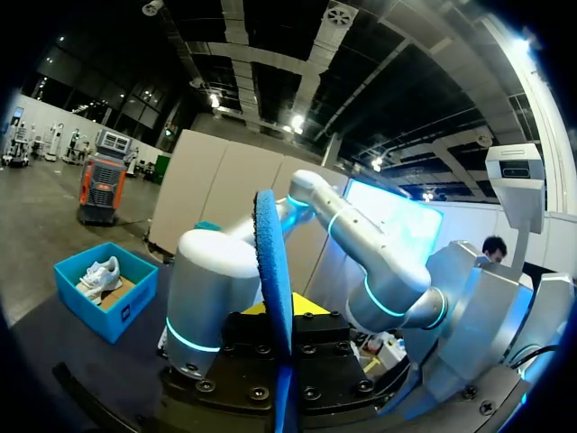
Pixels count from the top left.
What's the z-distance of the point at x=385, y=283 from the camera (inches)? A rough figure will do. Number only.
12

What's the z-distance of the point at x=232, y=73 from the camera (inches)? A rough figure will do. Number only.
170

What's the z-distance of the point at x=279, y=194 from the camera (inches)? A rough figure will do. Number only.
87

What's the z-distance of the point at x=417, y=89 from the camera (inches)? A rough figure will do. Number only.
102

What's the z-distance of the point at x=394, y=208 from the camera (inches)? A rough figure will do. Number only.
66

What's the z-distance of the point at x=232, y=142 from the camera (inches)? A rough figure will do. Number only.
89

